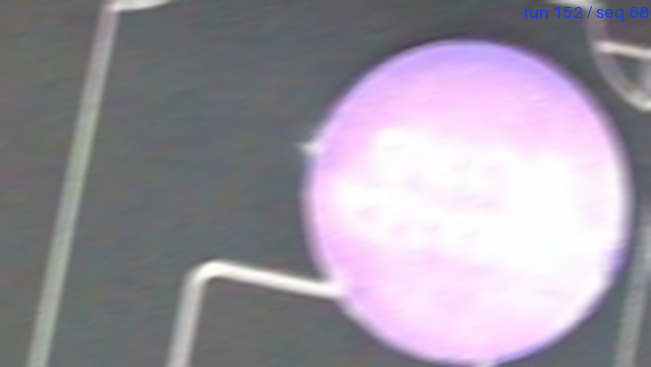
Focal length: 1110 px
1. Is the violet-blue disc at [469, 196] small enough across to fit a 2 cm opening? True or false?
False
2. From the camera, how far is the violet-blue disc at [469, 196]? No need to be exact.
Approx. 16 cm
